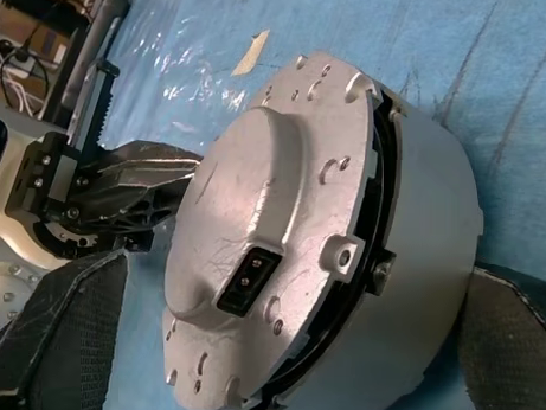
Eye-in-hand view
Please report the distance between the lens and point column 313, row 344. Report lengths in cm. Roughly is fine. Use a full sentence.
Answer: From where the picture was taken, point column 313, row 344 is about 9 centimeters away.
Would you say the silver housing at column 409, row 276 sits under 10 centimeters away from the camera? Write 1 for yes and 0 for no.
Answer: 1
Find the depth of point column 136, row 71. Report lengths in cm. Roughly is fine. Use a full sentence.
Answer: The z-distance from the camera to point column 136, row 71 is 49 centimeters.
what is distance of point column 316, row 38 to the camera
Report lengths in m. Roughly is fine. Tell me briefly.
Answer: The depth of point column 316, row 38 is 0.20 meters.
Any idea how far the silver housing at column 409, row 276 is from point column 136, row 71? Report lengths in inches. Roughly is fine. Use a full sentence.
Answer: Going straight from the silver housing at column 409, row 276 to point column 136, row 71 covers 18 inches.
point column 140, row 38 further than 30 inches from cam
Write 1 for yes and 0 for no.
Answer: 0
